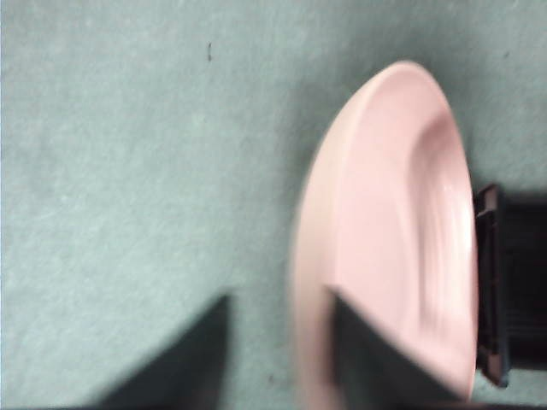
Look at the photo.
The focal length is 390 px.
**Question:** Locate the pink plate with one point. Don't guess: give "none" if it isn't shown.
**Answer:** x=402, y=230

**Question:** Please determine whether the spot at pixel x=444, y=111 is closer to the camera than the spot at pixel x=438, y=15. Answer yes or no.
**Answer:** Yes

